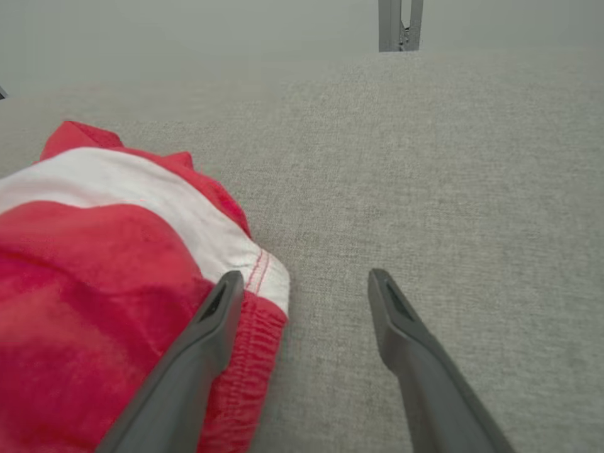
What's the depth of the garment near (55, 283) in this frame?
0.079 m
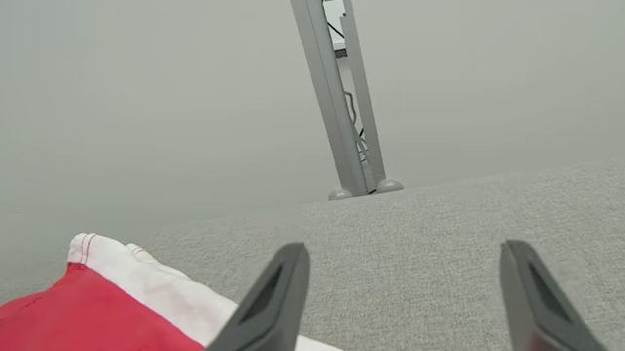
What's the depth of the point at (52, 108) in this frame?
0.720 m
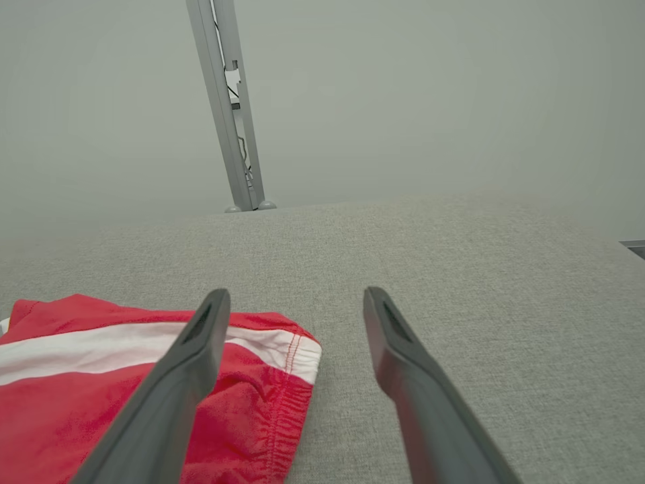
What's the depth of the point at (17, 281) in this frame?
0.288 m
